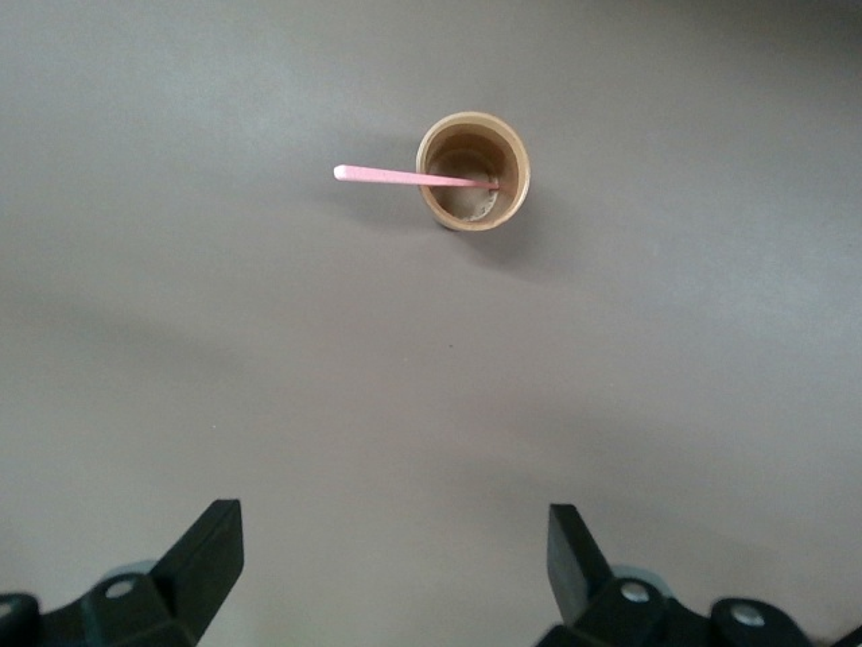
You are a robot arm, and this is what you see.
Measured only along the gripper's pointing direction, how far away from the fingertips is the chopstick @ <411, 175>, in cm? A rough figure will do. Roughly 21 cm ahead of the tips.
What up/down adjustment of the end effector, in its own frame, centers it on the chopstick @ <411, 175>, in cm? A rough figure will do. Shift 14 cm up.
